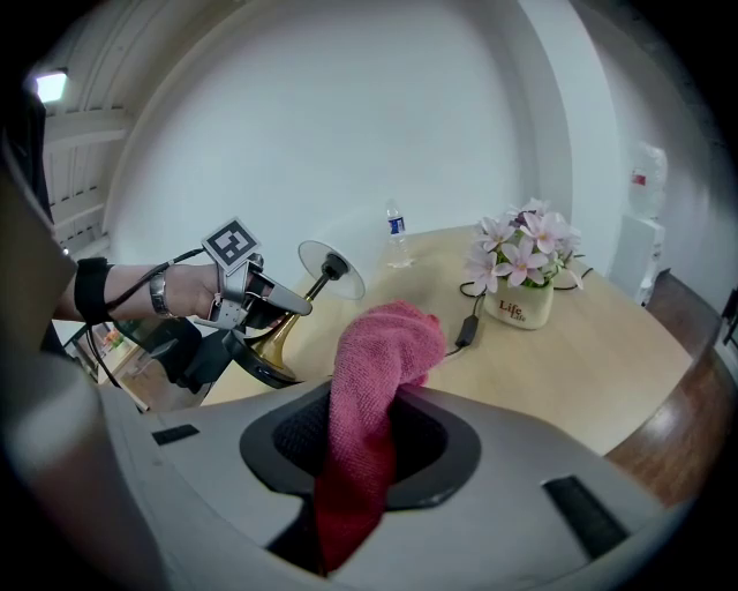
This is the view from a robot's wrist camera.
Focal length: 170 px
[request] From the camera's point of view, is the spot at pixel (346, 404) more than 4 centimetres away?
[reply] Yes
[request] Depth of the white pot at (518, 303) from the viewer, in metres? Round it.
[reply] 0.24 metres
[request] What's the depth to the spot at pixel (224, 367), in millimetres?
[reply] 771 millimetres
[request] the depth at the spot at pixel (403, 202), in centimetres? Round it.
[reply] 86 centimetres
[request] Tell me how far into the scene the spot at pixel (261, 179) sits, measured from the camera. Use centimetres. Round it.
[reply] 85 centimetres
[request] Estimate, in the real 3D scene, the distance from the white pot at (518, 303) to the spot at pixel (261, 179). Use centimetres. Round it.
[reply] 128 centimetres
